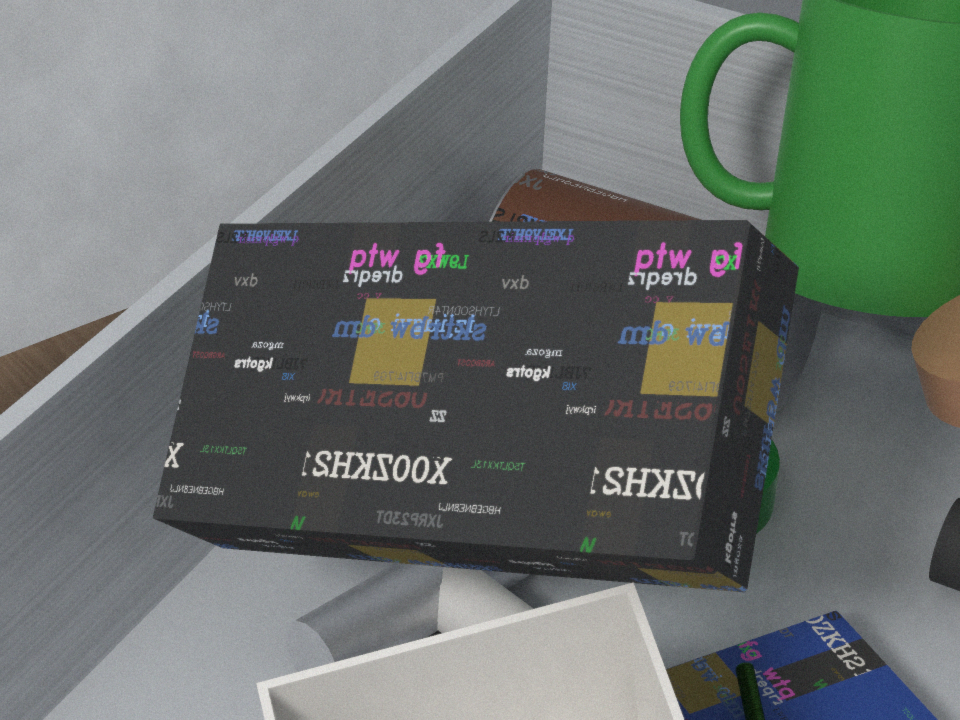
The Euclidean distance from the box at <486, 396> to the mug at <853, 149> measures 21 cm.
The distance separating the spot at <289, 393> and the spot at <262, 548> is roughly 5 cm.
The camera depth at the box at <486, 396> is 64 cm.
In this photo, of the spot at <846, 701> and the spot at <543, 65>, the more distant one is the spot at <543, 65>.
